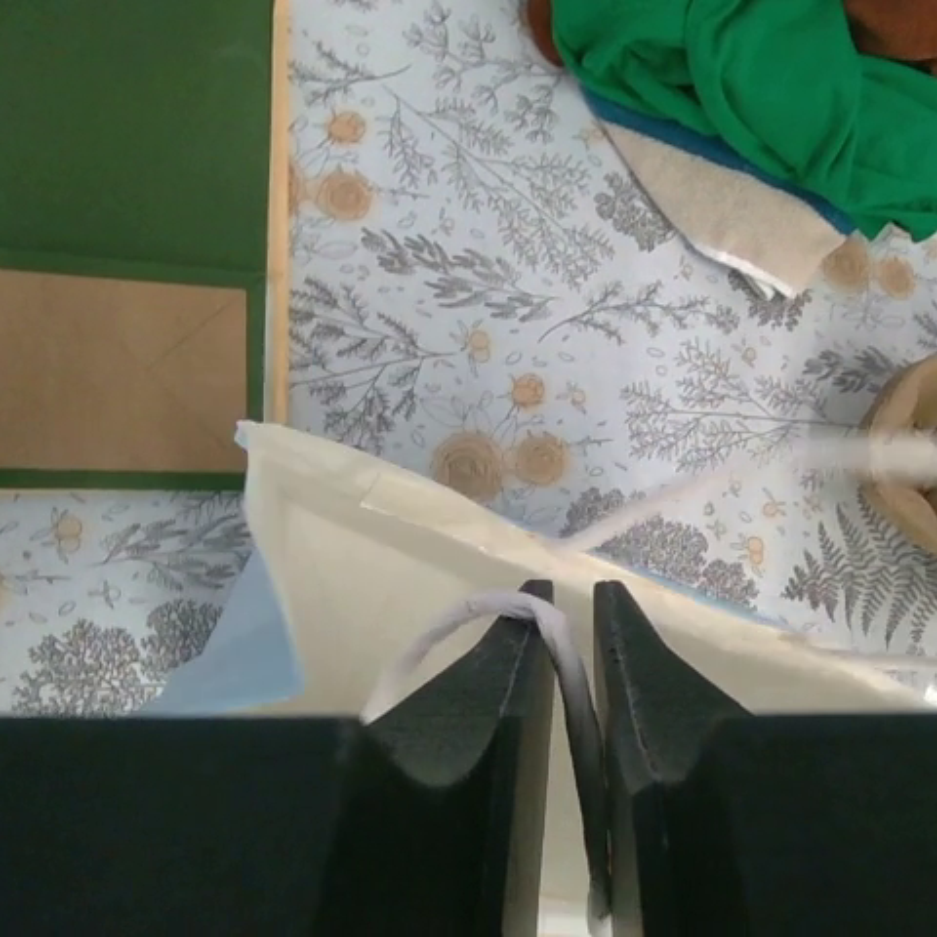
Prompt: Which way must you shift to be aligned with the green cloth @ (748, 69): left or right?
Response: right

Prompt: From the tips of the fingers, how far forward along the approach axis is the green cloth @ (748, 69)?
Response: 0.365 m

